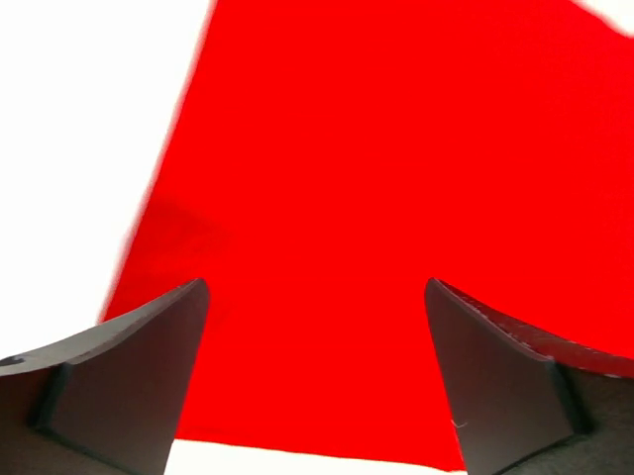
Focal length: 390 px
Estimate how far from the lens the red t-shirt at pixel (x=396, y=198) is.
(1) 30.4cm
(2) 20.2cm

(1) 30.4cm

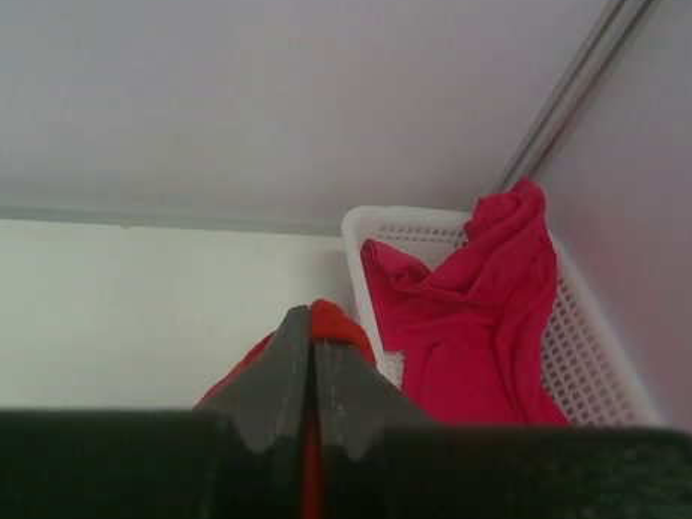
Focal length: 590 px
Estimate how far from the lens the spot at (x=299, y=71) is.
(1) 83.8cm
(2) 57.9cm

(2) 57.9cm

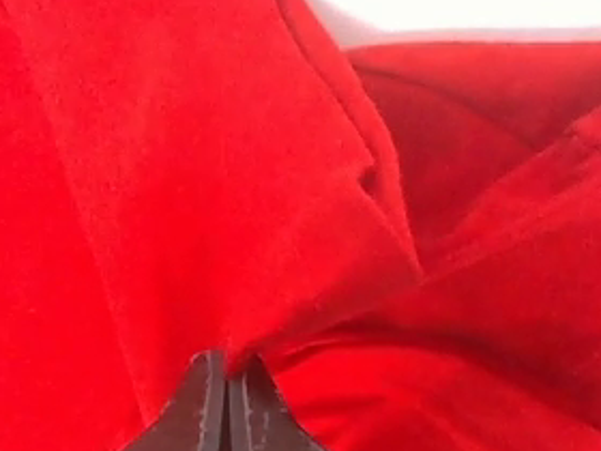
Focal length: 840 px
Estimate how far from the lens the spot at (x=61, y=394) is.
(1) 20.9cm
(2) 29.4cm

(2) 29.4cm

